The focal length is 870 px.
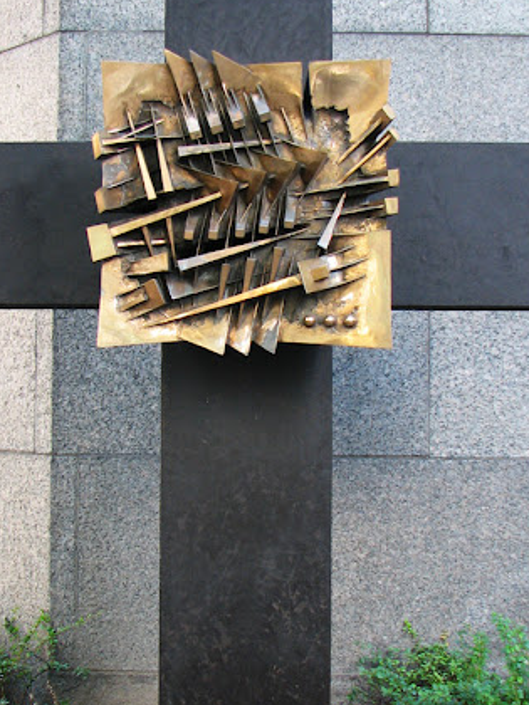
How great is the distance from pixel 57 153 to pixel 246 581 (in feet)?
5.10

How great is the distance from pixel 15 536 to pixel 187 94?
2620 mm

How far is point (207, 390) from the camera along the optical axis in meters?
2.83

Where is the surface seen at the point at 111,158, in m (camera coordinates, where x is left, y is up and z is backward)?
(0.47, 0.59, -2.63)

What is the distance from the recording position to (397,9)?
4.36 meters

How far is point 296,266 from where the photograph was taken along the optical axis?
2.59 meters

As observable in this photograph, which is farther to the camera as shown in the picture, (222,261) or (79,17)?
(79,17)

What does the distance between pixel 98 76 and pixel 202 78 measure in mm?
1916

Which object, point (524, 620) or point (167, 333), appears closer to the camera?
point (167, 333)

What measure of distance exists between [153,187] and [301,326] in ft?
1.99

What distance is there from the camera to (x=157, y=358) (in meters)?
4.34

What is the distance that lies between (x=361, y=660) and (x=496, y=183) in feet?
7.64

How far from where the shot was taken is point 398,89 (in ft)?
14.2

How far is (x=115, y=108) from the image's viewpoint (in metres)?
2.64

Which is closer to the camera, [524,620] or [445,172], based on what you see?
[445,172]

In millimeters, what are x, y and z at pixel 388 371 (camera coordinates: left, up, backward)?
(-610, -95, -4263)

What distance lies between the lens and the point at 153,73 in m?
2.64

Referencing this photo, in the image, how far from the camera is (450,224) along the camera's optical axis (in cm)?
289

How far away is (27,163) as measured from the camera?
2922 mm

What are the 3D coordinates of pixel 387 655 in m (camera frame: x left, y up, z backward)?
(-0.56, -1.39, -3.99)

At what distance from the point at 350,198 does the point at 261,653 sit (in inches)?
57.6
